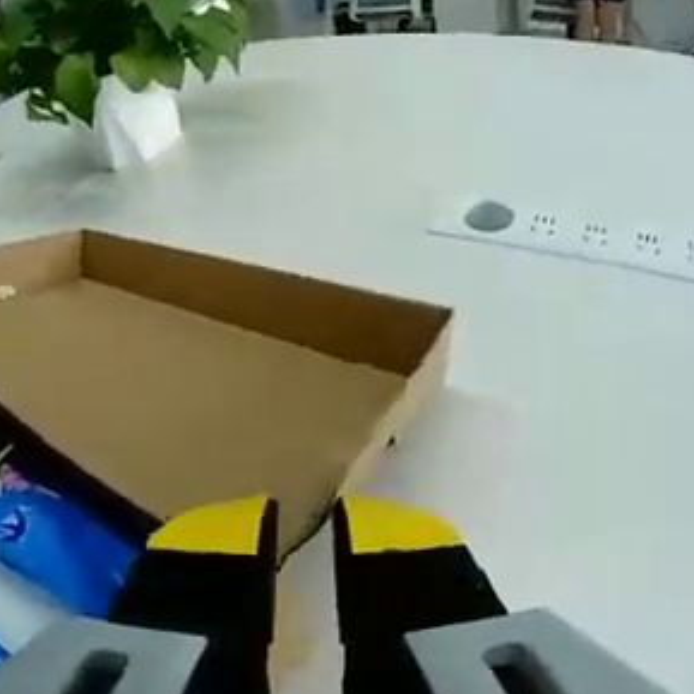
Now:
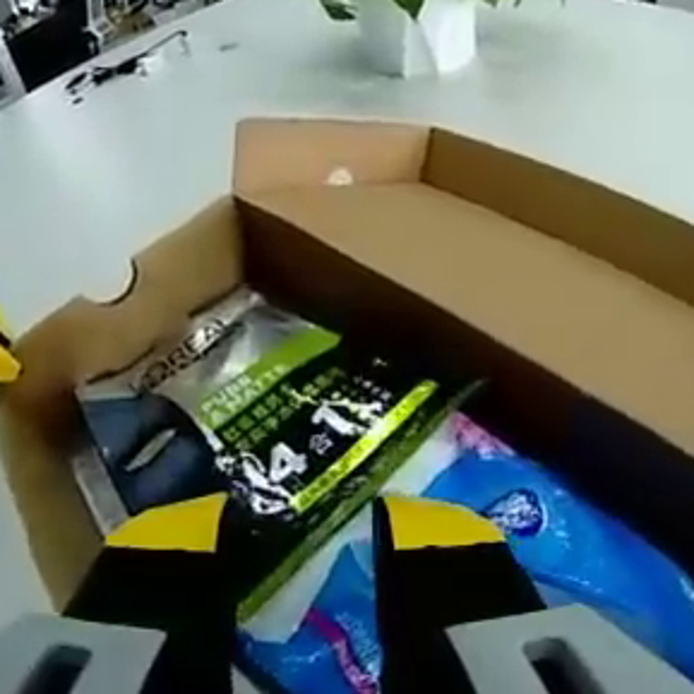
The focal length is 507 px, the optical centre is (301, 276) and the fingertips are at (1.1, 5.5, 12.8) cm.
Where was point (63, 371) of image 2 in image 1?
out of view
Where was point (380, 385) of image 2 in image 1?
out of view
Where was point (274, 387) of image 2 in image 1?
out of view
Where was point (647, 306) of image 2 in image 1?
[225, 356]
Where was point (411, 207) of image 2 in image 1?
[51, 310]
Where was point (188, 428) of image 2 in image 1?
out of view
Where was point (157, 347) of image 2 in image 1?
out of view
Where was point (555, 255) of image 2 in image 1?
[163, 325]
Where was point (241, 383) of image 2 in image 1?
out of view
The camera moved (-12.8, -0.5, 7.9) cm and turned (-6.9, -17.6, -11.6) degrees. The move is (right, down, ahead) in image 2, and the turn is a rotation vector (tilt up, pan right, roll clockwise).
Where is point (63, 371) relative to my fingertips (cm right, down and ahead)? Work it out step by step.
Match in image 1: out of view, so can't triangulate
Depth ≈ 22.3 cm
Right of the camera ≈ -11.5 cm
Down from the camera ≈ 4.6 cm
From the fingertips = (right, down, depth) − fingertips = (-11.5, 4.6, 22.3) − (1.1, 5.5, 12.8) = (-12.6, -0.9, 9.5) cm
Between the fingers? no
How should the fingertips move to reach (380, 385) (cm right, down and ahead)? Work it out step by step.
Match in image 1: out of view, so can't triangulate
Depth ≈ 18.1 cm
Right of the camera = (x − centre x) × depth / focal length = (380 − 301) × 18.1 / 507 = 2.8 cm
Down from the camera = (y − centre y) × depth / focal length = (385 − 276) × 18.1 / 507 = 3.9 cm
From the fingertips = (right, down, depth) − fingertips = (2.8, 3.9, 18.1) − (1.1, 5.5, 12.8) = (1.7, -1.6, 5.3) cm
Between the fingers? no
